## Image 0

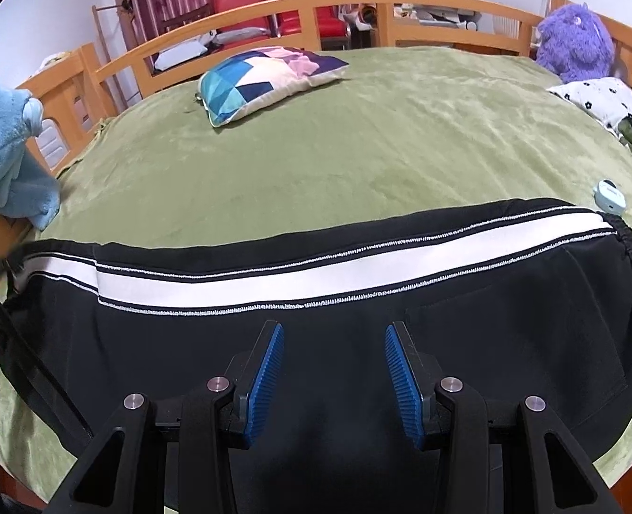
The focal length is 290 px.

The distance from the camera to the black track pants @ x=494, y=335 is 19.1 cm.
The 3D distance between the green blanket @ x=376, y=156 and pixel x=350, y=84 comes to 34.7 cm.
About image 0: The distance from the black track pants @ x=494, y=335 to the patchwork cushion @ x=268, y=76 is 63.1 cm.
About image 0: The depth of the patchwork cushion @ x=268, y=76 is 54.6 cm.
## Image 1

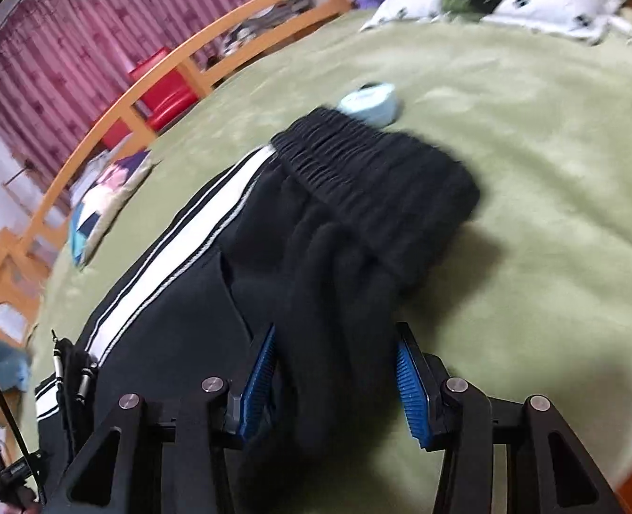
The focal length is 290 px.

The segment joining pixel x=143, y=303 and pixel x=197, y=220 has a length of 9.1 cm.
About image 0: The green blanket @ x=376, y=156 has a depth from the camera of 40.6 cm.
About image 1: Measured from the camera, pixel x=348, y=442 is 10.5 cm away.
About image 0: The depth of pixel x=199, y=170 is 45.8 cm.
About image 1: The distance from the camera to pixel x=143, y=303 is 22.4 cm.
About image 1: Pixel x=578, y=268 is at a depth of 9.4 cm.
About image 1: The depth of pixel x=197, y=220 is 22.3 cm.
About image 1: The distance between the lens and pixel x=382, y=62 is 36.1 cm.
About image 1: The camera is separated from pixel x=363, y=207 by 10.8 cm.
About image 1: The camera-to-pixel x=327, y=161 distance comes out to 13.4 cm.
